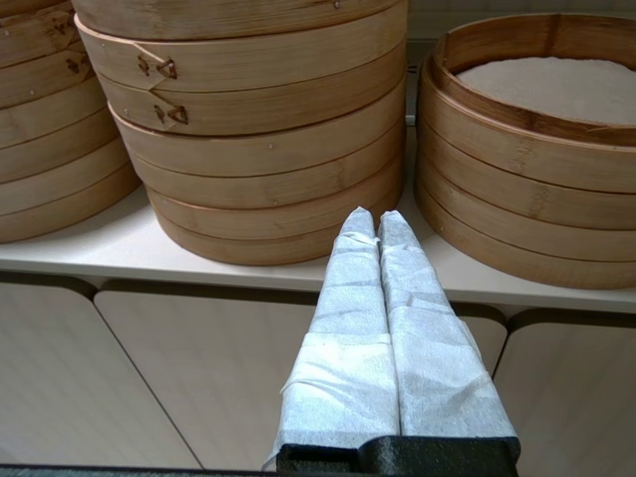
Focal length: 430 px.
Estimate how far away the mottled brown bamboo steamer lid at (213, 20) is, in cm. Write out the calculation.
Actual span: about 18.4 cm
Edge pixels: (81, 20), (352, 20)
Span in the image = 352 - 81 = 271 px
Distance = focal length * actual span / span in the image = 430 * 18.4 / 271 = 29.2 cm
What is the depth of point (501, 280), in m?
0.369
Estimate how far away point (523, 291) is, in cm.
36.2
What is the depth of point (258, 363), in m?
0.502
